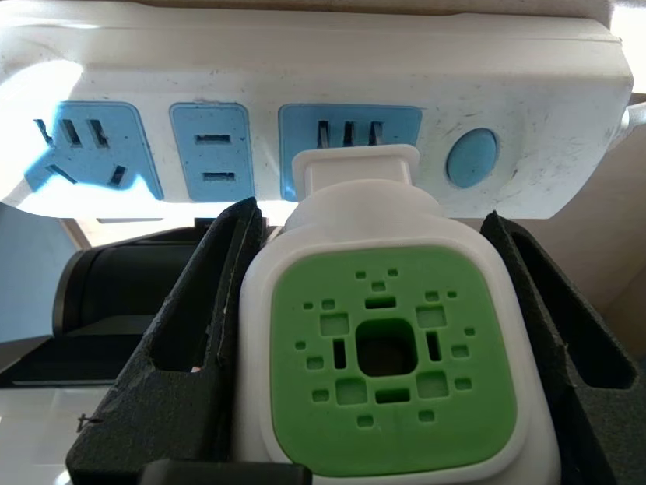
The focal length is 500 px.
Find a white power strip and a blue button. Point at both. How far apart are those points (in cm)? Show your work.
White power strip: at (521, 77), depth ≈ 15.2 cm
Blue button: at (472, 157), depth ≈ 17.0 cm
Offset across the image ≈ 2.4 cm
Depth offset = 17.0 - 15.2 = 1.8 cm
Distance = √(offset across the image² + depth offset²) = √(2.4² + 1.8²) = 3.0 cm
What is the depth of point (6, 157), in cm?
15.9
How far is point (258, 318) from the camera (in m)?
0.091
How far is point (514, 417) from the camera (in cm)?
8.0
